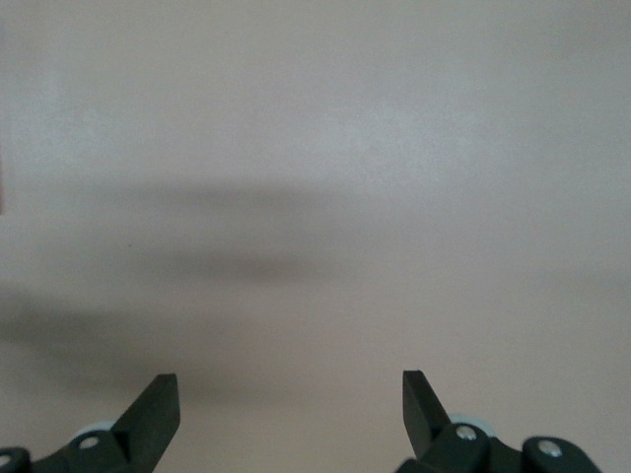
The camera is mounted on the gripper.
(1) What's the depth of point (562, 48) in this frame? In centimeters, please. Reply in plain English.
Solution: Measured from the camera, point (562, 48) is 46.8cm away.
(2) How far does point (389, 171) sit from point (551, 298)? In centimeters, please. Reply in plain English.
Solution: The estimated distance from point (389, 171) to point (551, 298) is 28.9cm.
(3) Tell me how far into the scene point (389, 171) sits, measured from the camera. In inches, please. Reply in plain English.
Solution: Point (389, 171) has a depth from the camera of 19.7in.
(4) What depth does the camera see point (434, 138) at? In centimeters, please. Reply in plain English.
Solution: Point (434, 138) is at a depth of 49.1cm.
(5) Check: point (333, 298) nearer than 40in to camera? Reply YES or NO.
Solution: YES.
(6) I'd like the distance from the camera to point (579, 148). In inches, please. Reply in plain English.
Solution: From where the picture was taken, point (579, 148) is about 19.3in away.
